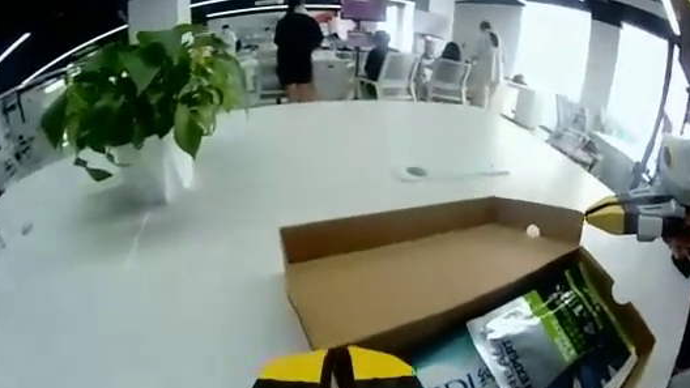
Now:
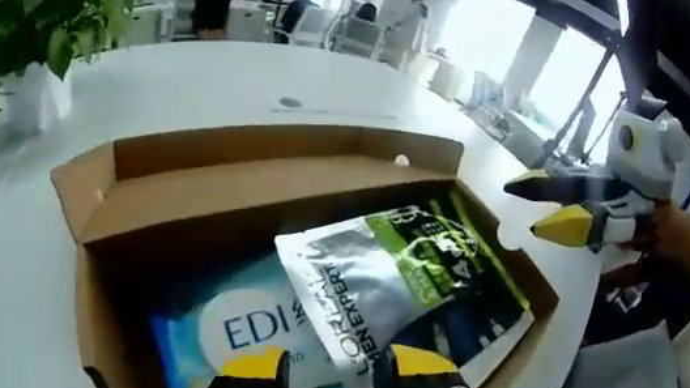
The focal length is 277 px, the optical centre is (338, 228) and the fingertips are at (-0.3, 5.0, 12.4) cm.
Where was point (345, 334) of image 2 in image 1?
out of view
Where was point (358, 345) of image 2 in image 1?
out of view
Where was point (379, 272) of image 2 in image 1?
[537, 341]
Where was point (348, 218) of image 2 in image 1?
[511, 299]
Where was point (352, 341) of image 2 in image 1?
out of view
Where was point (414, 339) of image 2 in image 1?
[560, 386]
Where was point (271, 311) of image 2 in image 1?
[463, 379]
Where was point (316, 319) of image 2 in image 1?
[501, 381]
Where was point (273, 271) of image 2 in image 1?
[462, 347]
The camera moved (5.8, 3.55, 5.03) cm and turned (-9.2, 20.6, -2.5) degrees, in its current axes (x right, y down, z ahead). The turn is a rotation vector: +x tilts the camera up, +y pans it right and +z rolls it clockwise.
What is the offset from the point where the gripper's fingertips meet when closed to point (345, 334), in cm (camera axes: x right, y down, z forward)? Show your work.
Same point in image 1: out of view, so can't triangulate
Depth by eye: about 13.8 cm
Right of the camera: about 0.4 cm
Down from the camera: about 5.6 cm
From the fingertips = (right, down, depth) - fingertips = (0.4, 5.6, 13.8) - (-0.3, 5.0, 12.4) = (0.7, 0.6, 1.4) cm
Is that point where the fingertips would close? maybe
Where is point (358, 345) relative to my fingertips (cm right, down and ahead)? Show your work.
Same point in image 1: out of view, so can't triangulate
Depth by eye: about 13.6 cm
Right of the camera: about 1.1 cm
Down from the camera: about 6.2 cm
From the fingertips = (right, down, depth) - fingertips = (1.1, 6.2, 13.6) - (-0.3, 5.0, 12.4) = (1.4, 1.2, 1.2) cm
Is that point where the fingertips would close? maybe
